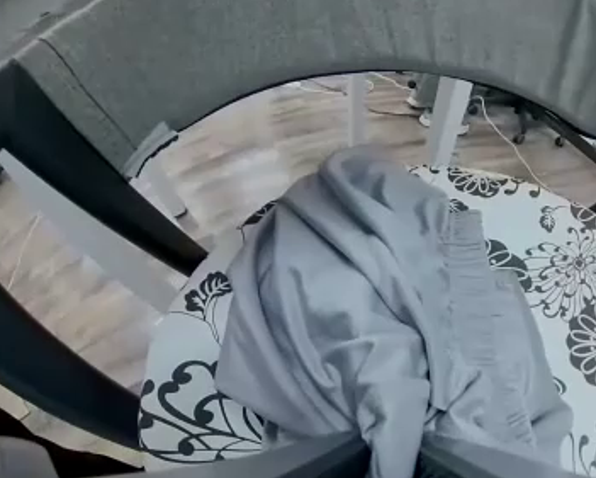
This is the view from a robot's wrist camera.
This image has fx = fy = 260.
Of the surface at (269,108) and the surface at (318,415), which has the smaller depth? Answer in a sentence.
Out of the surface at (269,108) and the surface at (318,415), closest to the camera is the surface at (318,415).

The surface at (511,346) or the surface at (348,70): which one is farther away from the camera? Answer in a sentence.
Checking the surface at (511,346) against the surface at (348,70), the farther from the camera turns out to be the surface at (348,70).

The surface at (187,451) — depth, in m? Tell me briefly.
The surface at (187,451) is at a depth of 0.106m.

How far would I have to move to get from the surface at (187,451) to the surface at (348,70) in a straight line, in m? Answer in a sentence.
Measured in 3D, the distance from the surface at (187,451) to the surface at (348,70) is 0.328m.

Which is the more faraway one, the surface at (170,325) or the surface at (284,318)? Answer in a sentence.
As for the surface at (170,325) and the surface at (284,318), the farther away is the surface at (170,325).

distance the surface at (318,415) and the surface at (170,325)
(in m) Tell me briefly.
Straight-line distance, the surface at (318,415) to the surface at (170,325): 0.107m.

